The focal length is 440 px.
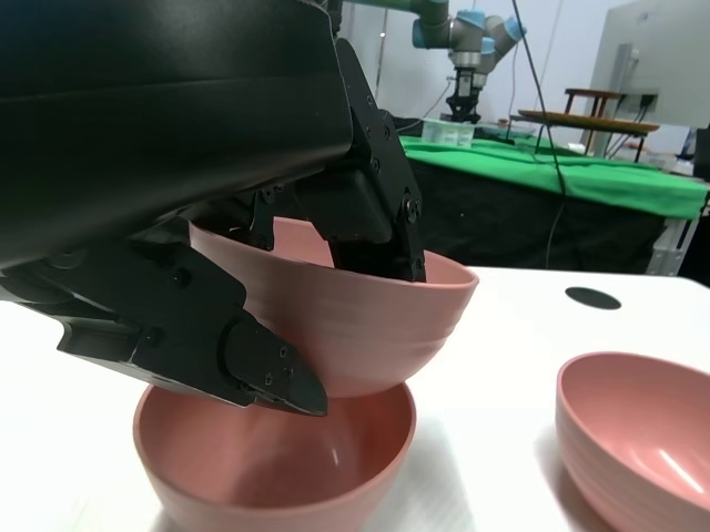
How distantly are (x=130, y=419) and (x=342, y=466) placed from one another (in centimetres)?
12.7

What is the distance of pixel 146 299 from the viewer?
83 millimetres

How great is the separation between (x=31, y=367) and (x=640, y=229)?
980 millimetres

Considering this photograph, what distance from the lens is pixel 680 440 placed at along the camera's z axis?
0.836ft

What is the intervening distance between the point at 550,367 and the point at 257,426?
0.786 ft

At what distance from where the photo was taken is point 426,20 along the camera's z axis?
1089 millimetres

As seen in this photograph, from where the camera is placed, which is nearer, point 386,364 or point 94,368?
point 386,364

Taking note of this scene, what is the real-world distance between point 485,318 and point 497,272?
0.148 m

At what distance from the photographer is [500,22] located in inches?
49.52

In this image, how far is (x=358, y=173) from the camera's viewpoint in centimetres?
11.4

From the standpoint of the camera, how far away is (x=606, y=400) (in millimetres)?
263

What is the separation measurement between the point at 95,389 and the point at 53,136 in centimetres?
27.2

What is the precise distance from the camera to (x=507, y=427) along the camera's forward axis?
0.915 ft

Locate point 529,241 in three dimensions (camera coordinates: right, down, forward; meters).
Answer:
(0.332, -0.050, 0.866)

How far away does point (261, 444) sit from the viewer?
22.7 cm

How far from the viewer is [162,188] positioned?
61 mm

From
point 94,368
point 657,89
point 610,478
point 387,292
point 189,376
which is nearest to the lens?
point 189,376

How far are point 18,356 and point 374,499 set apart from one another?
10.63 inches

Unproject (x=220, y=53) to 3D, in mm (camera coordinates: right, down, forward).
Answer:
(-21, -31, 64)

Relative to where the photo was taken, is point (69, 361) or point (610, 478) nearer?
point (610, 478)

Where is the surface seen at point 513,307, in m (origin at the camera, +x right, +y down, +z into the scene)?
(0.159, 0.043, 0.459)

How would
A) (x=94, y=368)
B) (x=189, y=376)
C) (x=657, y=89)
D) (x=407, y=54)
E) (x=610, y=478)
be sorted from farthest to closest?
(x=407, y=54) > (x=657, y=89) > (x=94, y=368) > (x=610, y=478) > (x=189, y=376)

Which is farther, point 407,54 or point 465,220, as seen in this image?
point 407,54
